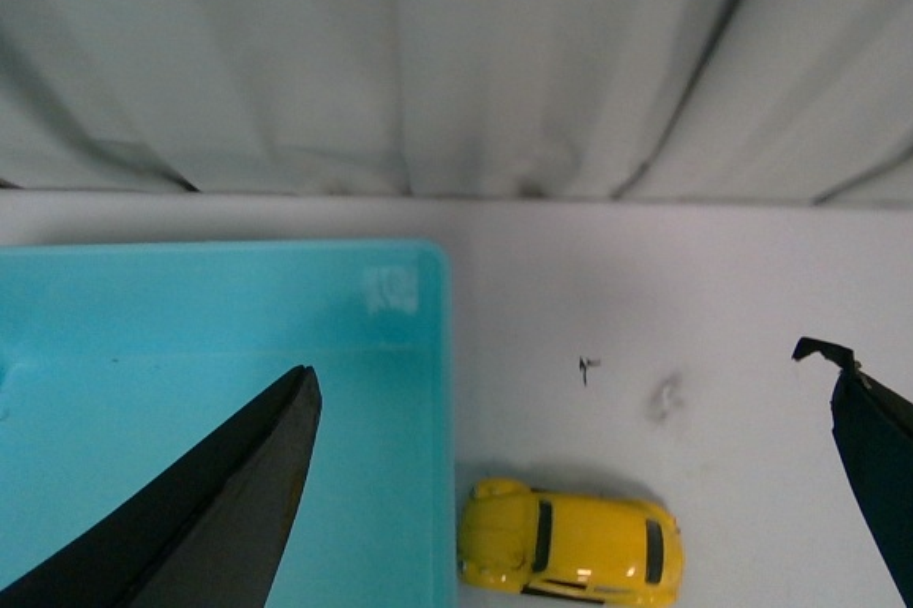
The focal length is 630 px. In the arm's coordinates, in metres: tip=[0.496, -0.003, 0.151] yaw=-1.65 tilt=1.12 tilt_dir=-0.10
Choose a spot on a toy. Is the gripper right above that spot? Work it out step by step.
Toy: at (574, 559)
Where the gripper would land: (494, 554)
Offset right in the image ≈ 0.033 m
Offset up in the image ≈ -0.003 m
Image right, in the arm's axes = (cos(yaw), sin(yaw)) = (cos(-1.65), sin(-1.65)) = (-0.079, -0.997)
Image up, in the arm's axes = (-sin(yaw), cos(yaw)) = (0.997, -0.079)
Move = offset right × image right + offset up × image up = 0.033 × (-0.079, -0.997) + (-0.003) × (0.997, -0.079) = (-0.006, -0.033) m
Target = tip + move = (0.496, -0.003) + (-0.006, -0.033) = (0.490, -0.036) m
Distance to move = √((-0.006)² + (-0.033)²) = 0.034 m
Lined up (within 0.02 m)? 0.034 ≥ 0.02, so no
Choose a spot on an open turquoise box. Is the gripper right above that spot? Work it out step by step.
Open turquoise box: at (191, 357)
Where the gripper would land: (494, 554)
Offset right in the image ≈ -0.162 m
Offset up in the image ≈ 0.093 m
Image right, in the arm's axes = (cos(yaw), sin(yaw)) = (cos(-1.65), sin(-1.65)) = (-0.079, -0.997)
Image up, in the arm's axes = (-sin(yaw), cos(yaw)) = (0.997, -0.079)
Move = offset right × image right + offset up × image up = -0.162 × (-0.079, -0.997) + 0.093 × (0.997, -0.079) = (0.106, 0.154) m
Target = tip + move = (0.496, -0.003) + (0.106, 0.154) = (0.602, 0.151) m
Distance to move = √(0.106² + 0.154²) = 0.187 m
Lined up (within 0.02 m)? 0.187 ≥ 0.02, so no
